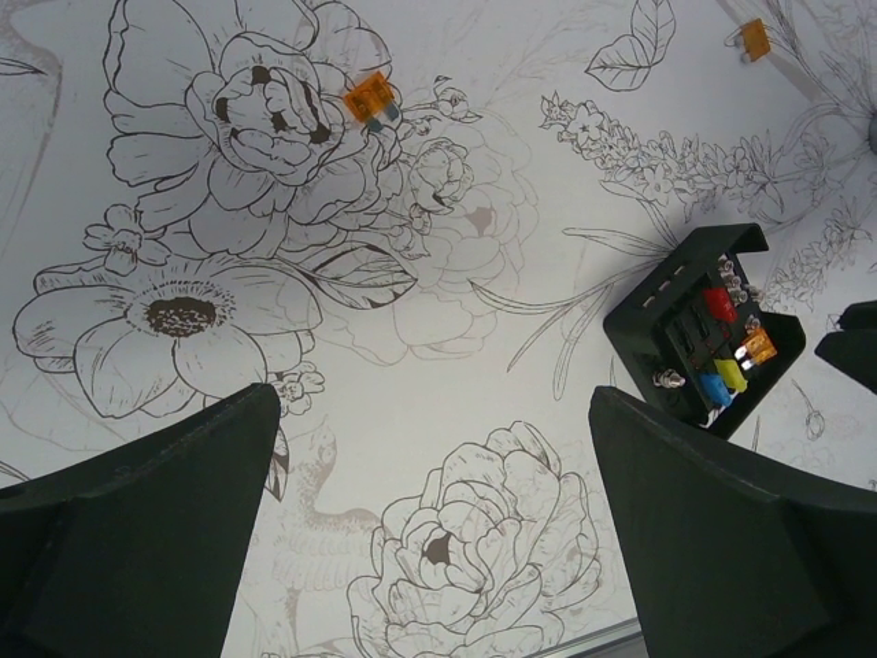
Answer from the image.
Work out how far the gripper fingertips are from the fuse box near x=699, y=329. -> About 0.184 meters.
